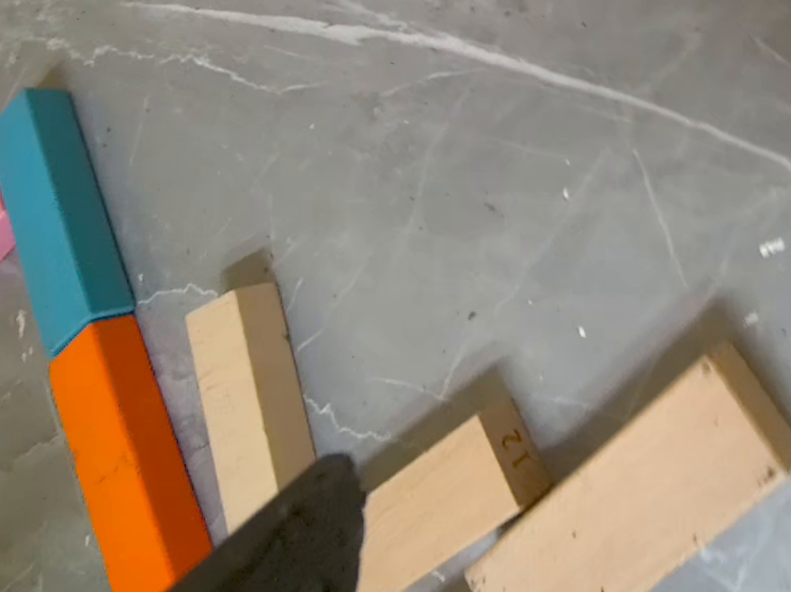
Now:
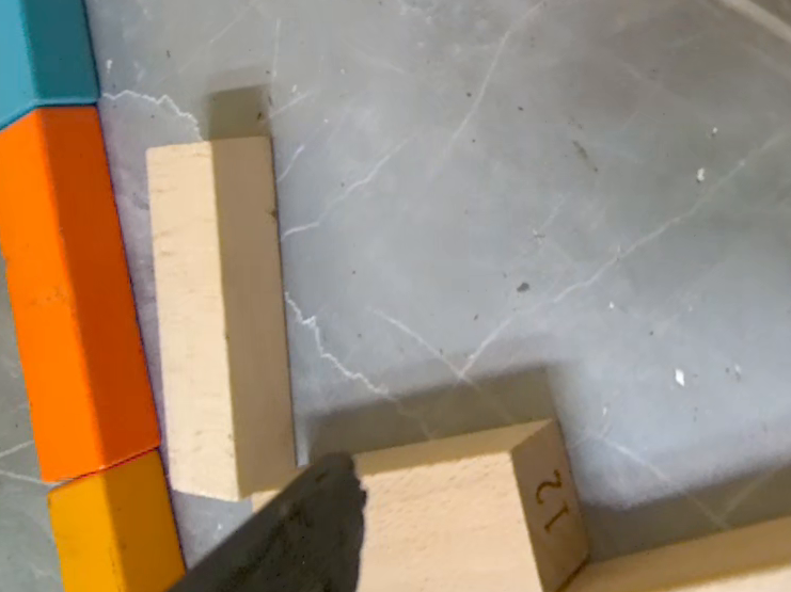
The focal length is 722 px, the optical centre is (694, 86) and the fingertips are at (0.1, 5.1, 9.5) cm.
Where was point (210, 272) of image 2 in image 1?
[246, 387]
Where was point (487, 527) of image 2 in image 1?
[472, 476]
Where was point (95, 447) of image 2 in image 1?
[168, 574]
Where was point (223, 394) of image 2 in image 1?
[269, 475]
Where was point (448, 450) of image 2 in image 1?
[437, 444]
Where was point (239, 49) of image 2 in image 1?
[243, 228]
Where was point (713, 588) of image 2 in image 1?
[615, 442]
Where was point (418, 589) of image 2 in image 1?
[434, 550]
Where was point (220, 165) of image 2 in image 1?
[244, 306]
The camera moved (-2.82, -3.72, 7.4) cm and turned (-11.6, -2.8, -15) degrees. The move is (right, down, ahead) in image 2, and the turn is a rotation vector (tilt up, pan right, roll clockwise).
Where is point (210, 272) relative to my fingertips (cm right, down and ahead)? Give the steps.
Match in image 1: (246, 387)
Lens distortion: small, but non-square pixels can throw off triangulation
Depth by eye ≈ 16.3 cm
Right of the camera ≈ -11.0 cm
Down from the camera ≈ 3.9 cm
From the fingertips = (right, down, depth) - fingertips = (-11.0, 3.9, 16.3) - (0.1, 5.1, 9.5) = (-11.1, -1.2, 6.8) cm
Between the fingers? no
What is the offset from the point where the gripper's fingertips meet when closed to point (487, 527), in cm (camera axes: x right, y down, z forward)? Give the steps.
Match in image 1: (472, 476)
Lens distortion: small
With the camera's turn undone = (472, 476) rotated by (11.6, 2.8, 15) degrees = (458, 243)
Disparity in y = 243 - 527 = -284 px
Pixels from centre = 243 - 86 = 157 px
Depth = (focal length * move down - pixels from centre * move ahead) / disparity = (722 * (-3.72) - 157 * 7.4) / (-284) = (-2685.84 - 1161.8) / (-284) = -3847.64 / (-284) = 13.5 cm
Right of the camera ≈ -3.9 cm
Down from the camera ≈ 7.7 cm
From the fingertips = (right, down, depth) - fingertips = (-3.9, 7.7, 13.5) - (0.1, 5.1, 9.5) = (-4.0, 2.6, 4.0) cm
Between the fingers? no
